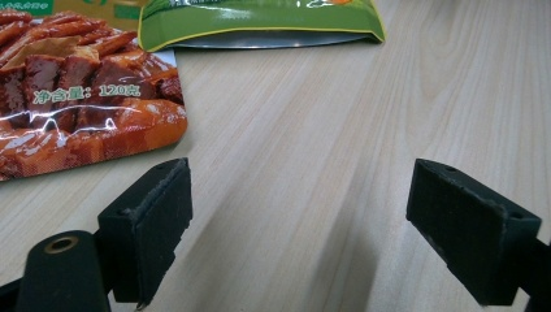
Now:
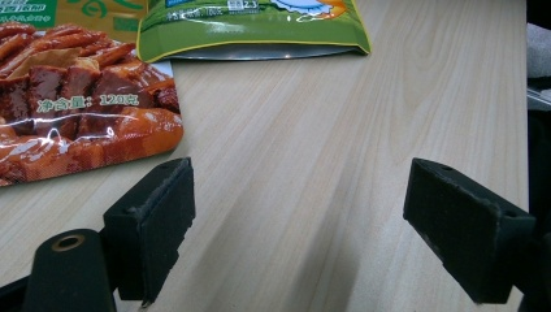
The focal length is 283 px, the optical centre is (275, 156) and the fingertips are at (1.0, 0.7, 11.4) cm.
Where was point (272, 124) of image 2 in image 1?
[281, 115]
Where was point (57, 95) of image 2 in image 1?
[55, 86]
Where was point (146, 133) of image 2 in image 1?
[148, 125]
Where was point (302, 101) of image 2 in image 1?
[312, 92]
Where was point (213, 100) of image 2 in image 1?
[219, 91]
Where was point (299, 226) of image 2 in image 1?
[311, 225]
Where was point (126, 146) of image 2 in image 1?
[127, 139]
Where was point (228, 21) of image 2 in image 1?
[234, 7]
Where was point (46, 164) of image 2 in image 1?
[42, 158]
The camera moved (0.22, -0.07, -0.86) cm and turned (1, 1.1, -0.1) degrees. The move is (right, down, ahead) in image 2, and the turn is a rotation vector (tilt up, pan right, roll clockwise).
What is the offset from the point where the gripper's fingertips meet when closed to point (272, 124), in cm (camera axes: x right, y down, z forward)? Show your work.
In image 1: (281, 115)
Lens distortion: small
Without the rotation = (281, 115) rotated by (-1, -1.1, 0.1) degrees = (276, 120)
Disparity in x = 276 - 272 = 4 px, too small to triangulate
Depth by eye ~ 15.5 cm
Right of the camera = (x - centre x) * depth / focal length = (272 - 275) * 15.5 / 283 = -0.2 cm
Down from the camera = (y - centre y) * depth / focal length = (124 - 156) * 15.5 / 283 = -1.8 cm
Offset = (right, down, depth) - fingertips = (-0.2, -1.8, 15.5) - (1.0, 0.7, 11.4) = (-1.2, -2.5, 4.1) cm
Would closing now pinch that exact spot? no
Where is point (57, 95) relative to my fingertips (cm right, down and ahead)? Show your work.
In image 1: (55, 86)
Lens distortion: small
Without the rotation = (55, 86) rotated by (-1, -1.1, 0.1) degrees = (47, 90)
Disparity in x = 47 - 57 = -10 px
Pixels from centre = 47 - 275 = -228 px
Depth = (focal length * move right - pixels from centre * move ahead) / disparity = (283 * 0.22 - (-228) * (-0.86)) / (-10) = (62.26 - 196.08) / (-10) = -133.82 / (-10) = 13.4 cm
Right of the camera = (x - centre x) * depth / focal length = (57 - 275) * 13.4 / 283 = -10.3 cm
Down from the camera = (y - centre y) * depth / focal length = (95 - 156) * 13.4 / 283 = -2.9 cm
Offset = (right, down, depth) - fingertips = (-10.3, -2.9, 13.4) - (1.0, 0.7, 11.4) = (-11.3, -3.6, 2.0) cm
Would closing now pinch that exact spot? no
